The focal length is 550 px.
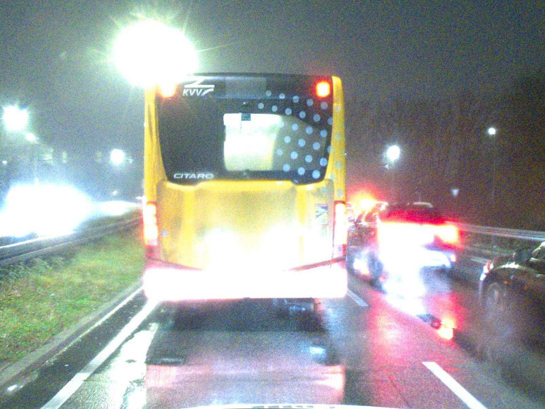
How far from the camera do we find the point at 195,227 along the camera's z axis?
6.47 meters

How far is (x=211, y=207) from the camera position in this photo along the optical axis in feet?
21.3

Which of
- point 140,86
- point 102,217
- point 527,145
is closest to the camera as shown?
point 140,86

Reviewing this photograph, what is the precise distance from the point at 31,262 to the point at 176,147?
4701mm

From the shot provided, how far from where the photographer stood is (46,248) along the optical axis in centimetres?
1018

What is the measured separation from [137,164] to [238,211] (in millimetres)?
1285

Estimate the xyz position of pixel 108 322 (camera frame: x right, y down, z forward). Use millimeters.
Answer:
(-2146, 1473, 7176)

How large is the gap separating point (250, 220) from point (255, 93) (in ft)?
4.69

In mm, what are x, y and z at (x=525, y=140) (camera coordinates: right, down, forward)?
(15962, -3859, 34860)

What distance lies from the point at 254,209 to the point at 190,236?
816mm

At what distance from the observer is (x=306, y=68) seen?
21.3 feet

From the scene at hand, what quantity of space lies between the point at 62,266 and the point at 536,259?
27.2 feet

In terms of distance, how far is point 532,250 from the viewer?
5.74m

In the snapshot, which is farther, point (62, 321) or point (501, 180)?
point (501, 180)

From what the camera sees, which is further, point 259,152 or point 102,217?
point 102,217

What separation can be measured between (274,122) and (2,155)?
180 feet

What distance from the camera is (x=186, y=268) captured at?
6.47 meters

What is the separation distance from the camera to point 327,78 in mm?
6662

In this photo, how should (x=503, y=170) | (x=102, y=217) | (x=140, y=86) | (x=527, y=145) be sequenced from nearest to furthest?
(x=140, y=86), (x=102, y=217), (x=503, y=170), (x=527, y=145)

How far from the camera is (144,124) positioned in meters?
6.37

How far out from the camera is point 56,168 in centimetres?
6771

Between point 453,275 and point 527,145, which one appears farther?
point 527,145

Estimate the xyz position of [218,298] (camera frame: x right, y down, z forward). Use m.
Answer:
(-0.64, 1.05, 6.48)
